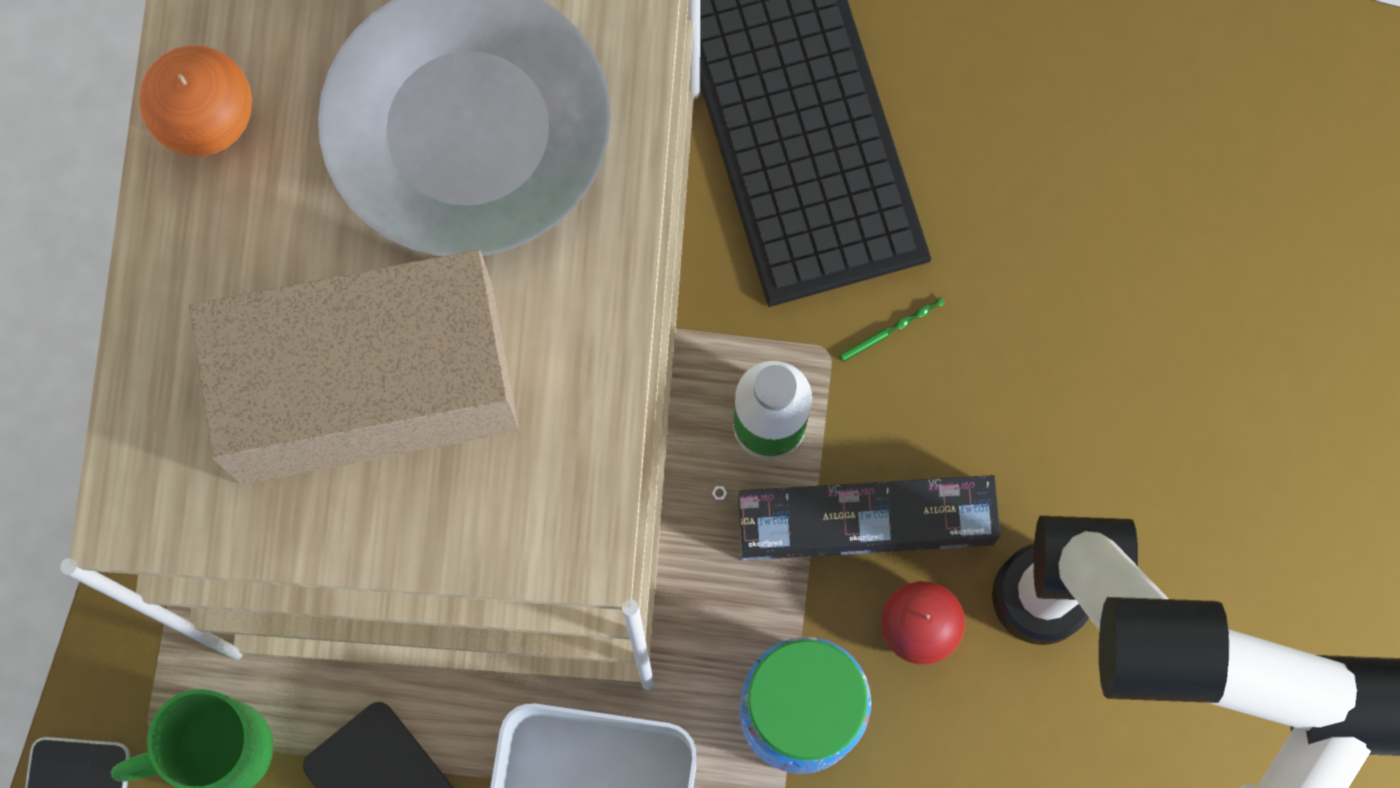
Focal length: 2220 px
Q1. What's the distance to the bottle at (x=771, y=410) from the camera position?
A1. 1.57 metres

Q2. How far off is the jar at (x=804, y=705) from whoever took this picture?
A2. 1.52 metres

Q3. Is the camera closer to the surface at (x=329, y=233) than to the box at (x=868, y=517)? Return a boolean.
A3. true

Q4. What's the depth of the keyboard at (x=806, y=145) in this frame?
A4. 1.72 metres

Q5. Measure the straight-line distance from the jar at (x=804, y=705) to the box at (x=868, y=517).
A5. 0.17 metres

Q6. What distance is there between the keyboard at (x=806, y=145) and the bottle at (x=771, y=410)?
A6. 0.26 metres

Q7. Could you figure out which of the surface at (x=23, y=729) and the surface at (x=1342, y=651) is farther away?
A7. the surface at (x=23, y=729)

